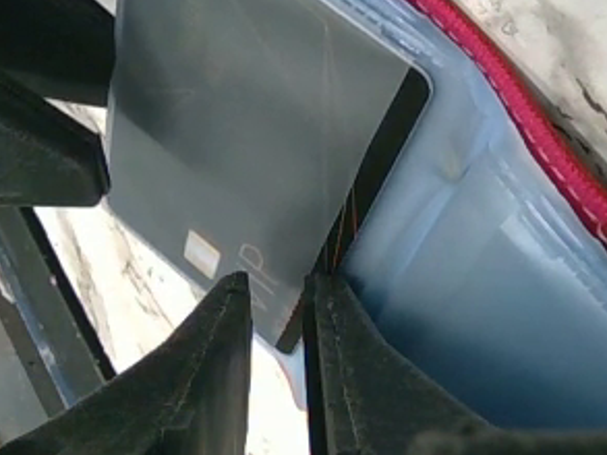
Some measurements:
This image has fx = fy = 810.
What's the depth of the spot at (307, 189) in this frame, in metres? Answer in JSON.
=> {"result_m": 0.135}
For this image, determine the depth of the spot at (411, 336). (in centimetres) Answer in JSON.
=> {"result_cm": 12.8}
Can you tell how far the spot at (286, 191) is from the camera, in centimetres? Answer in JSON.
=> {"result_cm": 13.9}
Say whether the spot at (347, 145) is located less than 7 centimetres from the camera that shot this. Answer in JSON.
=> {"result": false}
